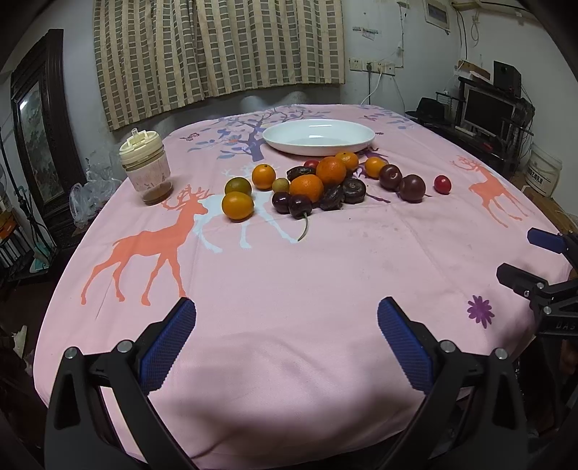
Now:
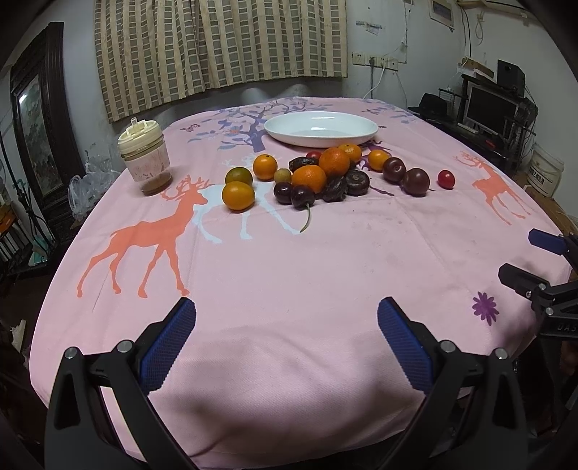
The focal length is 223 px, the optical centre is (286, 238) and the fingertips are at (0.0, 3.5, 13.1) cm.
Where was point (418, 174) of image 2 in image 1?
[414, 180]
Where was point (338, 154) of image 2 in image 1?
[334, 163]
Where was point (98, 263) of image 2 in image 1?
[101, 272]
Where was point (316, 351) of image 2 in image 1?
[313, 355]
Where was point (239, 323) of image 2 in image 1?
[238, 329]
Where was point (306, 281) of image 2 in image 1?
[304, 288]
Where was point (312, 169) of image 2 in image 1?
[309, 178]
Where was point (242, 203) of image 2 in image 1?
[241, 213]
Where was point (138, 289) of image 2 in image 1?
[141, 297]
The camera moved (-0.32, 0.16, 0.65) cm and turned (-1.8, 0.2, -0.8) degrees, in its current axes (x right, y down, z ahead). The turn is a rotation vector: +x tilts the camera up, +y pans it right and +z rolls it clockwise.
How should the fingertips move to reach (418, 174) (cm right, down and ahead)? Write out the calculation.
Same point in image 1: (414, 180)
Lens distortion: too large to triangulate
Estimated depth ≈ 26.0 cm
Right of the camera ≈ 18.3 cm
Down from the camera ≈ -8.8 cm
From the fingertips = (right, down, depth) − fingertips = (18.3, -8.8, 26.0) − (0.0, 3.5, 13.1) = (18.3, -12.3, 12.9) cm
Between the fingers? no
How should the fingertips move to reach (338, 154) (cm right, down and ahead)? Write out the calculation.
Same point in image 1: (334, 163)
Lens distortion: small
Corrected for the turn = (334, 163) rotated by (1.8, -0.2, 0.8) degrees = (335, 156)
Shift in x = 335 − 338 = -3 px, too small to triangulate
Estimated depth ≈ 27.3 cm
Right of the camera ≈ 6.8 cm
Down from the camera ≈ -10.9 cm
From the fingertips = (right, down, depth) − fingertips = (6.8, -10.9, 27.3) − (0.0, 3.5, 13.1) = (6.8, -14.4, 14.2) cm
Between the fingers? no
